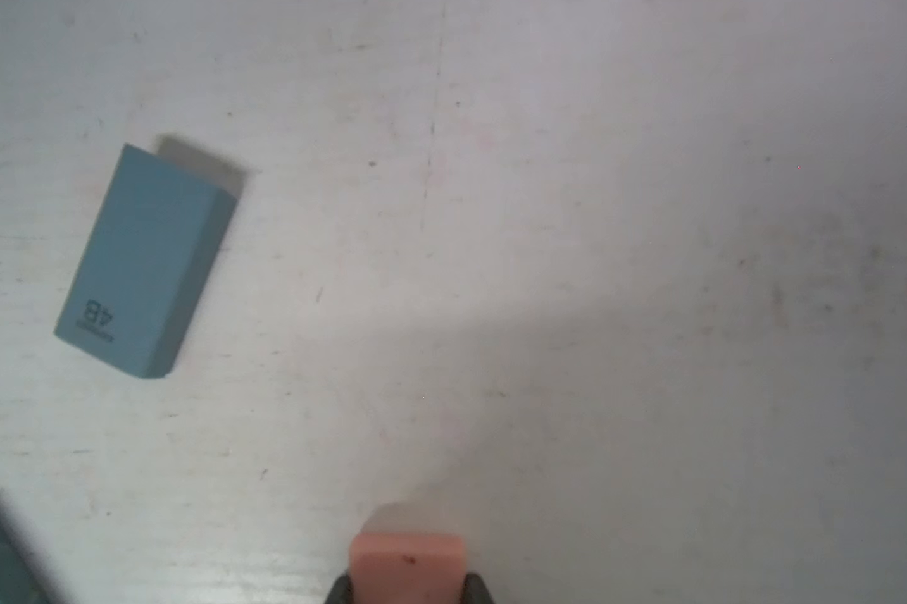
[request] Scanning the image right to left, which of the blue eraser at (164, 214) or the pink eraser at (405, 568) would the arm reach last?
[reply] The blue eraser
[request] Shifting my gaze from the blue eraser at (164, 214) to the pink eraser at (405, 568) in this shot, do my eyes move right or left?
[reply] Right
